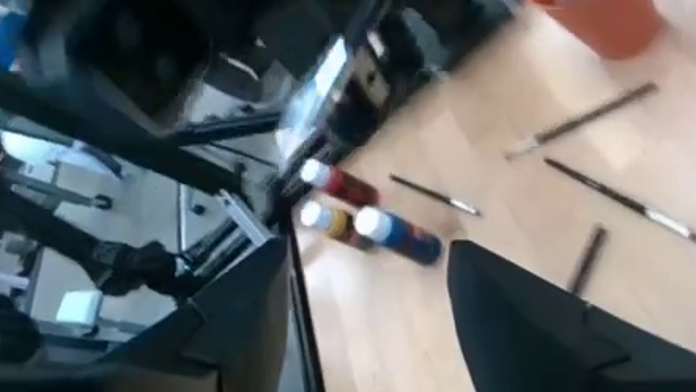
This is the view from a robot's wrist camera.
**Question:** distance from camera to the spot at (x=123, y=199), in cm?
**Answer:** Roughly 395.8 cm.

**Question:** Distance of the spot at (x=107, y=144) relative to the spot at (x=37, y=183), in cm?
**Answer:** Roughly 374.7 cm.

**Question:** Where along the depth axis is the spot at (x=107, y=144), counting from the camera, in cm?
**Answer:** Roughly 59.6 cm.

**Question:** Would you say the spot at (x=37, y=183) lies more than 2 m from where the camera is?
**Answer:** Yes.

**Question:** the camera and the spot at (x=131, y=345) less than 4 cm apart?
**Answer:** No.

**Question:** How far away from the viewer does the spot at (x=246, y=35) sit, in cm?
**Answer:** Roughly 17.9 cm.

